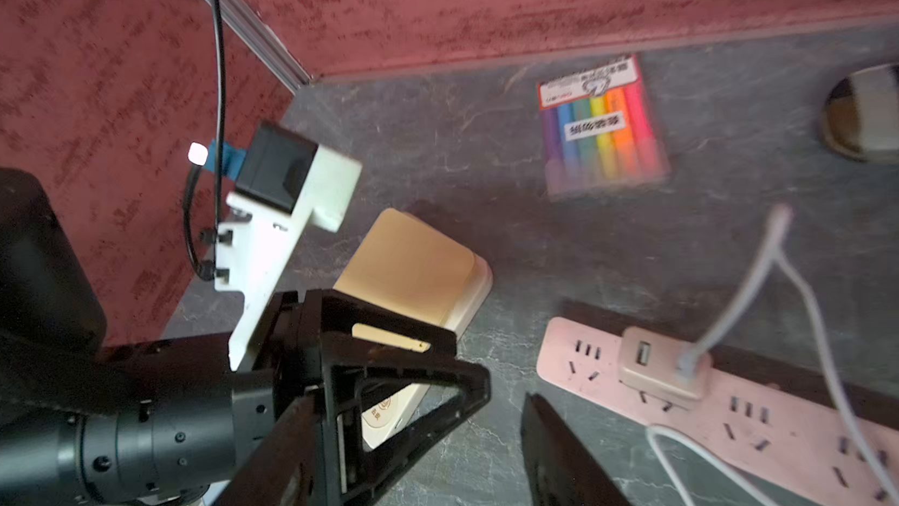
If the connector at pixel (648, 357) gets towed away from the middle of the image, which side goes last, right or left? left
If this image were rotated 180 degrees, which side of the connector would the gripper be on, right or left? right
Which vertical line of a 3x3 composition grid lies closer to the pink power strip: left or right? right
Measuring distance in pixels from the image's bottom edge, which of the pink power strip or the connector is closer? the pink power strip
